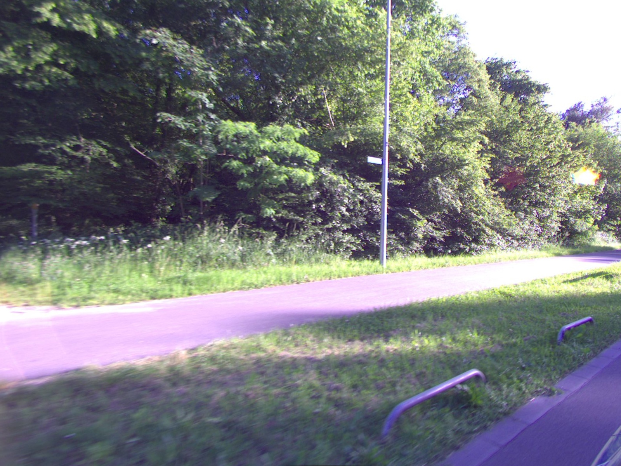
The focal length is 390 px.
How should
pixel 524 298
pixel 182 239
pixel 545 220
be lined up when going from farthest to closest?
pixel 545 220
pixel 182 239
pixel 524 298

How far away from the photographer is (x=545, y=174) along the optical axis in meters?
20.1

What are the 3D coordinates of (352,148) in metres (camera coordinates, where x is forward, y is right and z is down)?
(13.11, 1.43, -2.79)

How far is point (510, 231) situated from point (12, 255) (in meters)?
17.7

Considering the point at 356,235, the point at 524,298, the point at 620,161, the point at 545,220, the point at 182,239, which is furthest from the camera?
the point at 620,161

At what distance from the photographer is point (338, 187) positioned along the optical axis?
11.4 m

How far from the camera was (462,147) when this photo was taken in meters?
14.2

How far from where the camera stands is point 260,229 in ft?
40.9

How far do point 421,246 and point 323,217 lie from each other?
4.23m

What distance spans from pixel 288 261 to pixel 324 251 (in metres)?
2.68

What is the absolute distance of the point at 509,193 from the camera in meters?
18.7

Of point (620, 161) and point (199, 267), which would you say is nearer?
point (199, 267)

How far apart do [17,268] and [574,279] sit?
1348 cm

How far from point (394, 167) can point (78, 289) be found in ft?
31.6

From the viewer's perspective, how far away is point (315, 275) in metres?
9.48

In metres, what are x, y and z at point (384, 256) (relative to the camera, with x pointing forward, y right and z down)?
(12.79, 2.50, 0.74)

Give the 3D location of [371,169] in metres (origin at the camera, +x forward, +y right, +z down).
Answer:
(13.54, 2.15, -2.16)

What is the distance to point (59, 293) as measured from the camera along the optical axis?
7046 mm

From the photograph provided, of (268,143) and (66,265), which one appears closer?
(66,265)

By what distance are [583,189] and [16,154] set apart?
3109 cm

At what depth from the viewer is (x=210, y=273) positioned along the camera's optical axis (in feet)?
27.4

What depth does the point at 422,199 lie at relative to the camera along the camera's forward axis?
45.0 feet

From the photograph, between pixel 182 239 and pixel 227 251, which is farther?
pixel 182 239
